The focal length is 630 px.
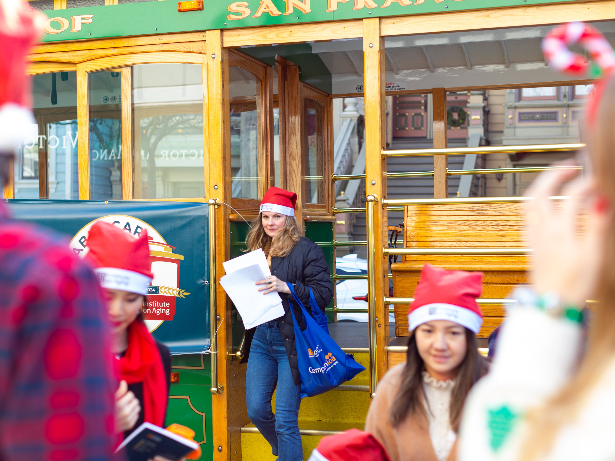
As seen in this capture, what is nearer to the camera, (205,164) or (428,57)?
(205,164)

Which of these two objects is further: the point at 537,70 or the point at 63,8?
the point at 537,70

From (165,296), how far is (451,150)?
2.03 metres

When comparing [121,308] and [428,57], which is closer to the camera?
[121,308]

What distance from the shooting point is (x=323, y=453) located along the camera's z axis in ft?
6.77

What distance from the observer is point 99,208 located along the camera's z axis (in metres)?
4.01

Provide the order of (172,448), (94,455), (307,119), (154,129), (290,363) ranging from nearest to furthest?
(94,455)
(172,448)
(290,363)
(154,129)
(307,119)

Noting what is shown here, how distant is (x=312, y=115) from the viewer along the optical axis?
18.9 feet

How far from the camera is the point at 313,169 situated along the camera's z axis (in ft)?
18.8

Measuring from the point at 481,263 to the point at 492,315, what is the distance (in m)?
0.36

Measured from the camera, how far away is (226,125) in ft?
13.7

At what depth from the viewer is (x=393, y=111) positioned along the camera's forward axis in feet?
59.6

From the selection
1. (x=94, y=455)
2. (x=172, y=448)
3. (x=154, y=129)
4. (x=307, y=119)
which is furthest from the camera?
(x=307, y=119)

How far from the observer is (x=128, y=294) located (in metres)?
2.13

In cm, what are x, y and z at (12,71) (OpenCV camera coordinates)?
(-41, -22, 87)

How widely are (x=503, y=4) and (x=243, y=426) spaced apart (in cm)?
314

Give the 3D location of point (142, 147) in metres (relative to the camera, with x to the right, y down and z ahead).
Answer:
(-1.18, -0.59, 4.45)

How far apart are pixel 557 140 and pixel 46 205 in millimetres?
15784

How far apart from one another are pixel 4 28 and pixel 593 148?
83cm

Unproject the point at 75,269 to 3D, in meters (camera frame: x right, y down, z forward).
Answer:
(-0.32, 0.05, 0.85)

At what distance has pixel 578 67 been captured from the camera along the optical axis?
1.04 meters

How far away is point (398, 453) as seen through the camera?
2176 millimetres

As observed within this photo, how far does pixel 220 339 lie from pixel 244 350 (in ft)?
0.56
